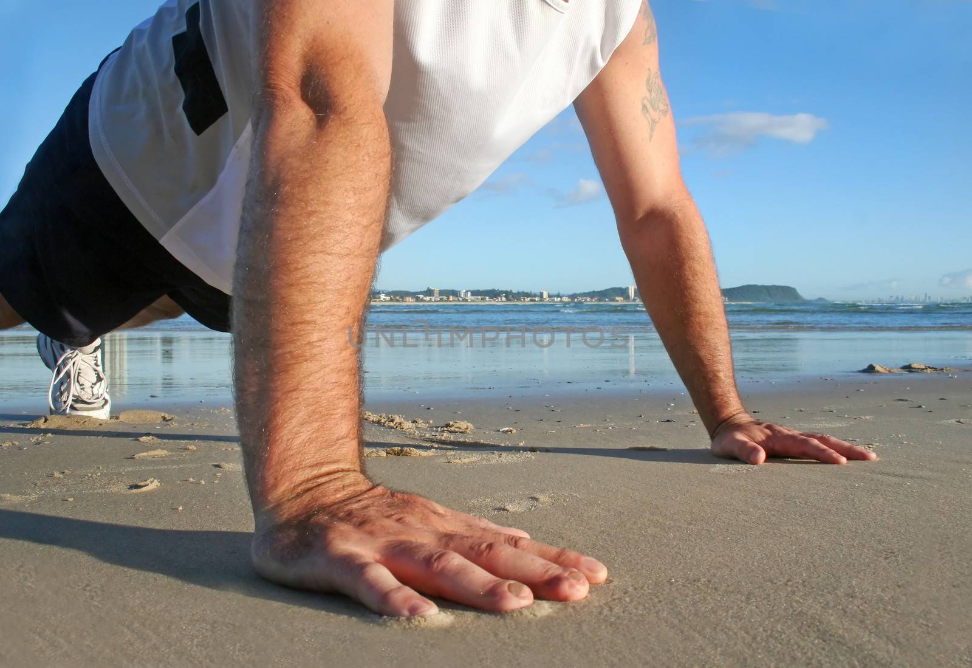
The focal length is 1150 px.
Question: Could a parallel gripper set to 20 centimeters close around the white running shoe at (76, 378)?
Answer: yes

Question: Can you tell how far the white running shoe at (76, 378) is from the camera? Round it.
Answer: It's about 89 inches away.

